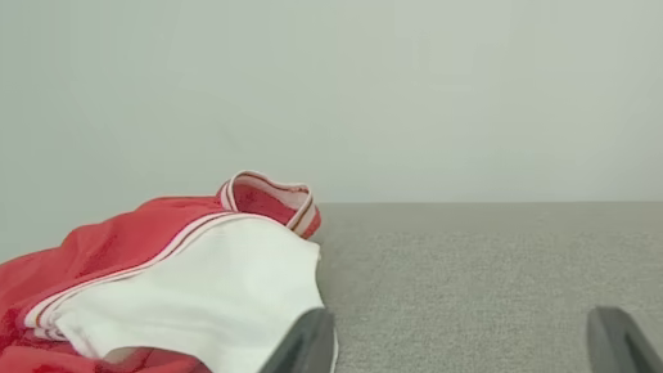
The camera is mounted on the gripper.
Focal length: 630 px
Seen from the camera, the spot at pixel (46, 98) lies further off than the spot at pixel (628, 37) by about 16.9 centimetres.
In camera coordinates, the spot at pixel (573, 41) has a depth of 57.6 centimetres.
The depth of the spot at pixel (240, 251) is 33.4 centimetres.
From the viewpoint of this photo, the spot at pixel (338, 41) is 63.5 centimetres away.
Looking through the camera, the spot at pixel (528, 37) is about 58.7 centimetres away.
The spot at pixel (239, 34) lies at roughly 65.8 centimetres from the camera.
